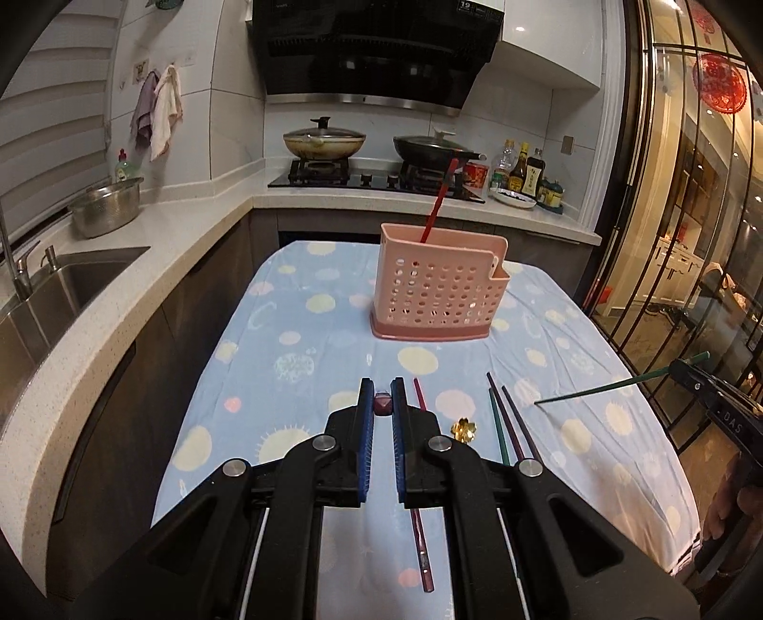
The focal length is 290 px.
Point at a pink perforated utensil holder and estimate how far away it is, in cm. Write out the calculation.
Pixel: (439, 296)
Endpoints: (434, 341), (448, 229)
Size in the image = sqrt((448 - 434)^2 + (341 - 229)^2) = 113 px
Physical size ≈ 16.1 cm
Depth = focal length * physical size / size in the image = 290 * 16.1 / 113 = 41.3 cm
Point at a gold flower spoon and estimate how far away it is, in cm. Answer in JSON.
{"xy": [465, 429], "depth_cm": 29.1}
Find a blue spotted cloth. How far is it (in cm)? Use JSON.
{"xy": [305, 362], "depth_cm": 35.5}
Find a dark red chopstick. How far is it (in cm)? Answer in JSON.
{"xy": [384, 408], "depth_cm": 12.4}
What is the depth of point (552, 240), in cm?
96.2
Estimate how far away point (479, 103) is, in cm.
113.8
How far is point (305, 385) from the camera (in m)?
0.325
